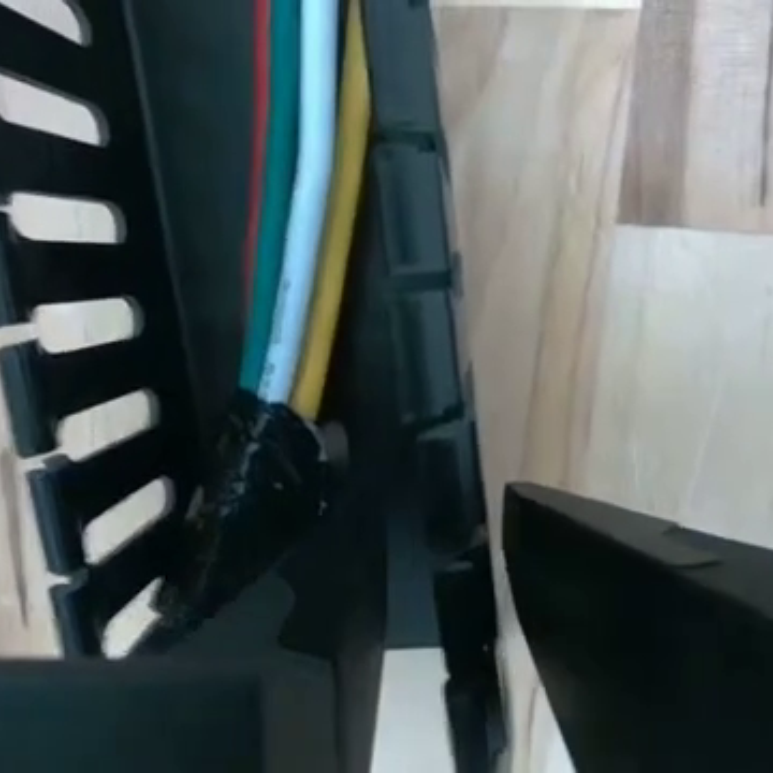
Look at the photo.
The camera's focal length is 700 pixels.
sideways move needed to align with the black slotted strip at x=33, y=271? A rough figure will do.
left: 2 inches
